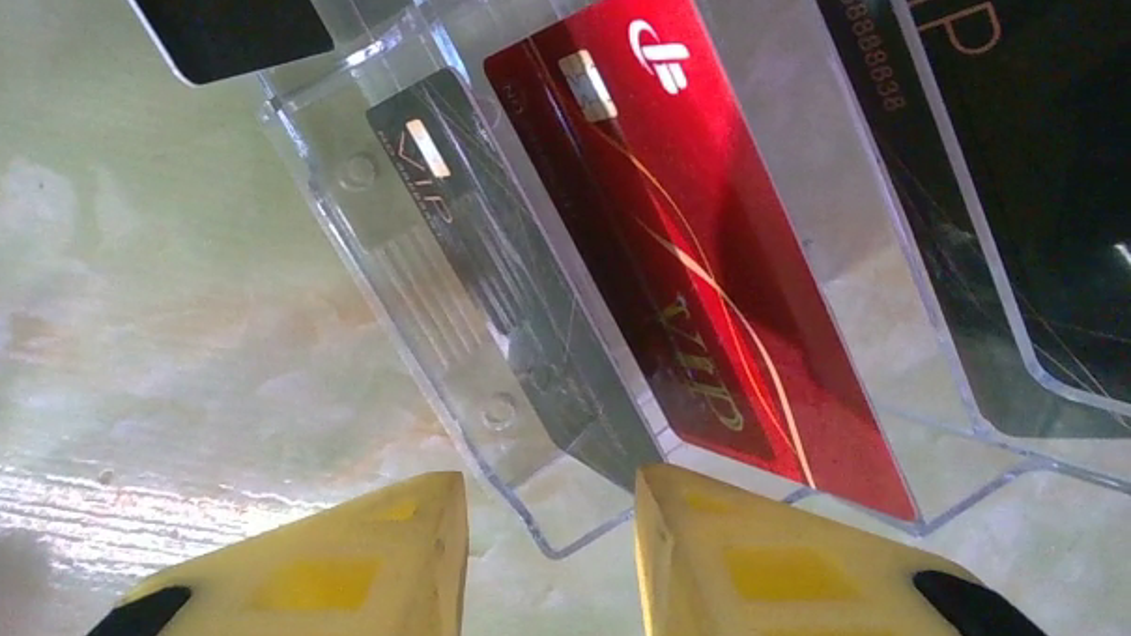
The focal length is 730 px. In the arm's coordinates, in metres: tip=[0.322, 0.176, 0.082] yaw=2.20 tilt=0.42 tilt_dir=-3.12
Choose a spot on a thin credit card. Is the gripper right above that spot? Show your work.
Thin credit card: at (621, 109)
Spot straight below the gripper: (470, 357)
Offset right in the picture ≈ 0.015 m
Offset up in the picture ≈ 0.050 m
Picture right, in the arm's axes = (cos(yaw), sin(yaw)) = (cos(2.20), sin(2.20)) = (-0.589, 0.808)
Picture up, in the arm's axes = (-sin(yaw), cos(yaw)) = (-0.808, -0.589)
Move = offset right * picture right + offset up * picture up = 0.015 * (-0.589, 0.808) + 0.050 * (-0.808, -0.589) = (-0.049, -0.017) m
Goal = tip + move = (0.322, 0.176) + (-0.049, -0.017) = (0.273, 0.159) m
Distance to move = sqrt((-0.049)^2 + (-0.017)^2) = 0.052 m
Lined up (within 0.02 m)? 0.052 >= 0.02, so no
